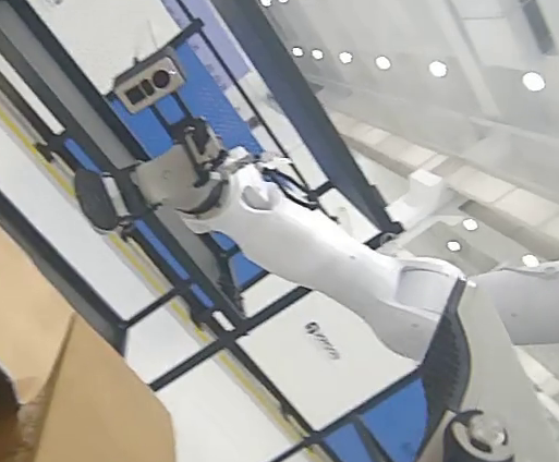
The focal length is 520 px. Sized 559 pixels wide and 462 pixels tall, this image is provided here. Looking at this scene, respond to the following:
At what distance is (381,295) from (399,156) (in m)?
6.324

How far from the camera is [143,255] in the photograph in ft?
11.292

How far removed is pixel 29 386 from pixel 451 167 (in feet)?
22.160

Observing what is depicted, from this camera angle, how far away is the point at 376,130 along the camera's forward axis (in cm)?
717.1

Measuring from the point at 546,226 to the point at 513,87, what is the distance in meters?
1.525

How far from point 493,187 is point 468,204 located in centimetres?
33.4

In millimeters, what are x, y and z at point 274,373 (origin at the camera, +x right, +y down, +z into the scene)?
(-38, 1027, 3759)

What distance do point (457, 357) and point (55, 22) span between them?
3158mm

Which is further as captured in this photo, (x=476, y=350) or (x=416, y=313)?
(x=416, y=313)

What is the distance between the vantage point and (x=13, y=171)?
2604 millimetres

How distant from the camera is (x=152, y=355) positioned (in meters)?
2.804

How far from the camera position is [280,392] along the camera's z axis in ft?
12.536

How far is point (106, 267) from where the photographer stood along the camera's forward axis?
115.07 inches

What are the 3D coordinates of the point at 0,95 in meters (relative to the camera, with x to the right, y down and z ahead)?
(-1.655, -0.819, 2.944)

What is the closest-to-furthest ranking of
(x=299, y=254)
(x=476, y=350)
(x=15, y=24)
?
(x=476, y=350), (x=299, y=254), (x=15, y=24)

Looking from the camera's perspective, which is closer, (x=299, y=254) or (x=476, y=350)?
(x=476, y=350)

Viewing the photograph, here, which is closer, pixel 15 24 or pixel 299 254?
pixel 299 254

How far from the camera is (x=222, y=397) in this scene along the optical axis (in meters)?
3.166

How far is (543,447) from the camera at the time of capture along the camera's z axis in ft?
0.288

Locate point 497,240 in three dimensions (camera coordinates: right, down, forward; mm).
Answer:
(2403, 111, 6164)

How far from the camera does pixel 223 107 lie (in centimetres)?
311.1

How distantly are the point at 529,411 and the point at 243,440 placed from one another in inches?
123.67

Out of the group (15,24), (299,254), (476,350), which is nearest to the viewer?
(476,350)
